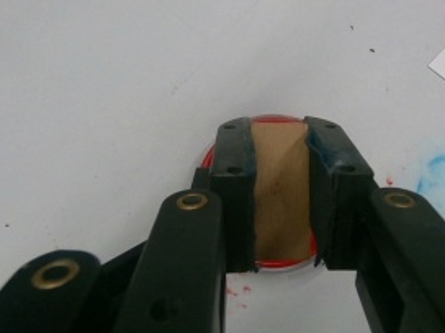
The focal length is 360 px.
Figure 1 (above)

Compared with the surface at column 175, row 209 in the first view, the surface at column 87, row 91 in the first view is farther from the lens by 0.147 m.
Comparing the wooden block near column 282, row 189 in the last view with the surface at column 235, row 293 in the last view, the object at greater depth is the surface at column 235, row 293 in the last view.
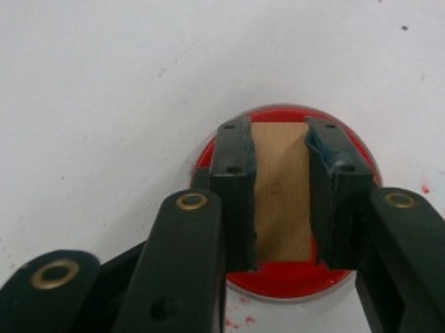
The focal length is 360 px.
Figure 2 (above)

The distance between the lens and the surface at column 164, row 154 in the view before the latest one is 0.206 m.
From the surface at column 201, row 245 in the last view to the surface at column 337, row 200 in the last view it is 0.035 m.
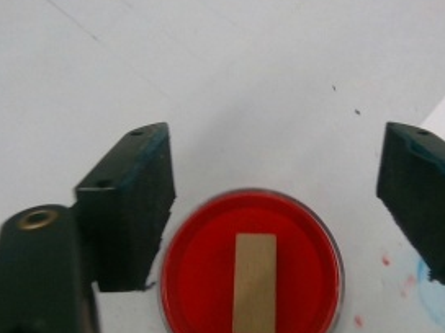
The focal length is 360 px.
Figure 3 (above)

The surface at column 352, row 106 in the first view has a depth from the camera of 0.191 m.
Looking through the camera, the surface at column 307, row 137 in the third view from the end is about 0.101 m away.
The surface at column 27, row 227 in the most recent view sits 0.074 m from the camera.
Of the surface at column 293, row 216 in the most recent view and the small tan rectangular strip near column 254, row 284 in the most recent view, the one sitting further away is the surface at column 293, row 216 in the most recent view.
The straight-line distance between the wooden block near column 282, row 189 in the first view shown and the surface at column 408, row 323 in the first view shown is 0.050 m.
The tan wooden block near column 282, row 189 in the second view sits 0.101 m from the camera.
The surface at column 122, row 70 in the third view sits 0.214 m from the camera.
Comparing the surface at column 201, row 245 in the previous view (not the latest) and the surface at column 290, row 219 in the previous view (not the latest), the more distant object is the surface at column 290, row 219 in the previous view (not the latest).
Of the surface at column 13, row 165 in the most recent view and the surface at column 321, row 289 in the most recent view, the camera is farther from the surface at column 13, row 165 in the most recent view.
